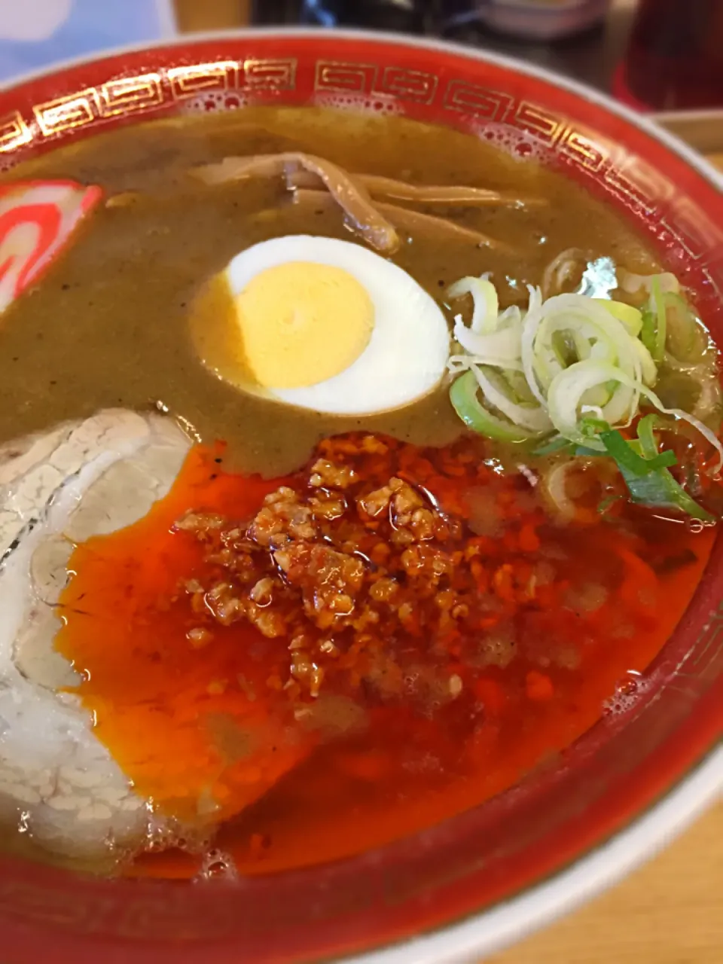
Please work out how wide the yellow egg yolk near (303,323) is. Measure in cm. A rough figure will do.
~3 centimetres
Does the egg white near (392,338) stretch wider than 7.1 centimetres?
No
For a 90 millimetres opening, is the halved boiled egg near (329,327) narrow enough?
Yes
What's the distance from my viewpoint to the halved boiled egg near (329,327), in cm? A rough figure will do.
~25 centimetres
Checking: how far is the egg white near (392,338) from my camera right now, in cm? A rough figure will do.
~25 centimetres
